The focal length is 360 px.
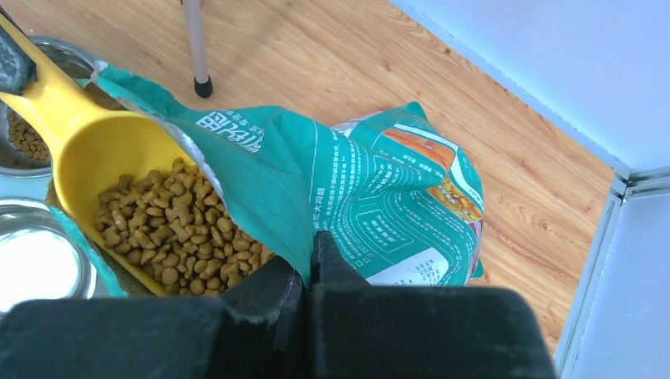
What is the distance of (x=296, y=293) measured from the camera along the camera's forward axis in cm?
8.5

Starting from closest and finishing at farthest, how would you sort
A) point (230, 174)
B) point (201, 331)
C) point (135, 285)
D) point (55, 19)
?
1. point (201, 331)
2. point (230, 174)
3. point (135, 285)
4. point (55, 19)

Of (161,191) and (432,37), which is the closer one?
(161,191)

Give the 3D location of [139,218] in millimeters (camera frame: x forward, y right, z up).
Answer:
(145, -81, -12)

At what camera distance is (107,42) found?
0.389 m

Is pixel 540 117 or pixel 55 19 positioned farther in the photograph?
pixel 540 117

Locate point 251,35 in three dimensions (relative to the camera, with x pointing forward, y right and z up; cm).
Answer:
(43.9, -10.4, 19.0)

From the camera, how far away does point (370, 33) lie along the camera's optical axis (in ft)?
1.599

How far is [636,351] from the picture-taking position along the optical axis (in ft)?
1.613

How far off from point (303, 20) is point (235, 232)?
1.290 feet

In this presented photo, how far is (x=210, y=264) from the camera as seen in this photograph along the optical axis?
0.471ft

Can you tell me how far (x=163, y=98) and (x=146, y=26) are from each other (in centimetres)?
32.3

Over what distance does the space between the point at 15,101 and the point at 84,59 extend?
25.1 cm

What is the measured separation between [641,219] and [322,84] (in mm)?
555

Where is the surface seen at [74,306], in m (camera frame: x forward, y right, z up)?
(0.033, -0.025, -0.011)

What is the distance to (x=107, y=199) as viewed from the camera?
0.149 metres

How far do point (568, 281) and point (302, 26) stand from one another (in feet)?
1.674

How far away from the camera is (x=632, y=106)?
1.648 feet

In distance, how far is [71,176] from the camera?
0.456 ft

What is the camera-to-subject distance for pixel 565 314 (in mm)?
502

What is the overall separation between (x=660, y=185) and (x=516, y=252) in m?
0.292

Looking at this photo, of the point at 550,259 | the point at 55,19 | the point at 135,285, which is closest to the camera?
the point at 135,285

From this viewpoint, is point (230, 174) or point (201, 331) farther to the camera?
point (230, 174)
